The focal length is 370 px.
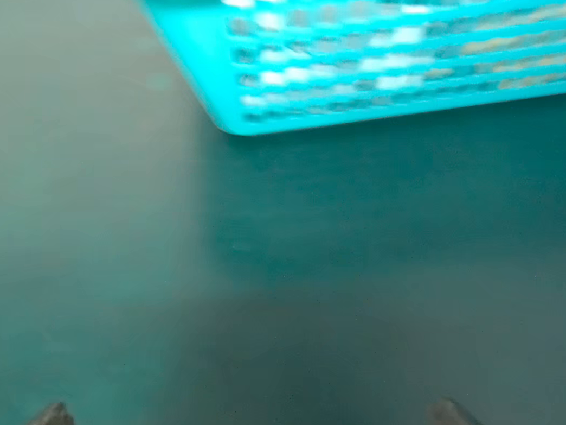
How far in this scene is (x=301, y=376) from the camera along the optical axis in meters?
0.15

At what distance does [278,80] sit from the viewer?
0.560 ft

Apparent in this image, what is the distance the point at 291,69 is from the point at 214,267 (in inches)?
3.61

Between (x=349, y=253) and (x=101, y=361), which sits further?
(x=349, y=253)

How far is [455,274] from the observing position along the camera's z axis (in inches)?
6.64

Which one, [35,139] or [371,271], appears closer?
[371,271]

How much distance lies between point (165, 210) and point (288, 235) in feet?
0.21

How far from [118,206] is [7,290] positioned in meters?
0.06

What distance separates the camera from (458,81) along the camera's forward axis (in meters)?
0.19

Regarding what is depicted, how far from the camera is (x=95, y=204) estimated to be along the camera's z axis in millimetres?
186

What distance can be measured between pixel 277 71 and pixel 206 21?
4.2 centimetres

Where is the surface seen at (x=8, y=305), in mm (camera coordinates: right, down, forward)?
(-129, 41, 157)

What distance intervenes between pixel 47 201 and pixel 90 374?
0.315 feet

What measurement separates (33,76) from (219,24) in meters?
0.19

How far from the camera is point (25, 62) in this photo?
25.2 cm

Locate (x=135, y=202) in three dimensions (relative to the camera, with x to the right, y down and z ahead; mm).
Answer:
(-80, -5, 187)

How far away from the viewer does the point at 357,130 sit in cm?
21.1

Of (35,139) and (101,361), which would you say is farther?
(35,139)

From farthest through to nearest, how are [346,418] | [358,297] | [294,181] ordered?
[294,181]
[358,297]
[346,418]

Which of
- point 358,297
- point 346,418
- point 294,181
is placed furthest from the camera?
point 294,181

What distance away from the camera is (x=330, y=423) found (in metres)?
0.14

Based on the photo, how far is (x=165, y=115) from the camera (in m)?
0.22

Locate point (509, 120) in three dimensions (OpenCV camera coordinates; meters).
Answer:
(0.121, -0.047, 0.214)
